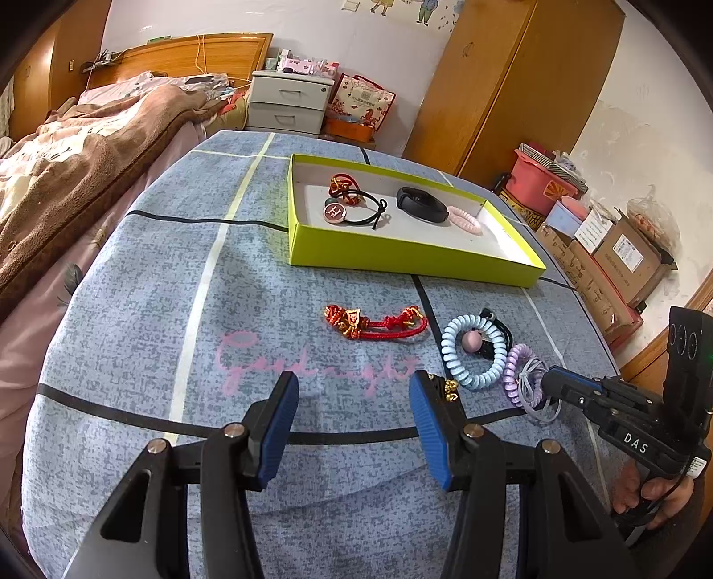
What's the distance from my viewpoint to the point at (292, 297)?
[1] 171 millimeters
[2] 330 millimeters
Answer: [1]
Which is closer to the camera if you compare the point at (175, 250) and the point at (408, 464)?
[1] the point at (175, 250)
[2] the point at (408, 464)
Answer: [2]
Estimate the camera's range to the point at (153, 375).
[1] 64 millimeters
[2] 37 millimeters
[3] 187 millimeters
[4] 109 millimeters
Answer: [4]
What depth does the camera see the point at (525, 462) at?
[1] 35 millimeters
[2] 62 millimeters
Answer: [2]
How much distance separates the camera from the point at (394, 417)?
[1] 135 millimeters
[2] 67 millimeters
Answer: [1]
Distance from the point at (153, 375) to the point at (408, 464)?
[1] 39 millimeters
[2] 135 millimeters
[3] 72 millimeters
[4] 251 millimeters
Answer: [2]
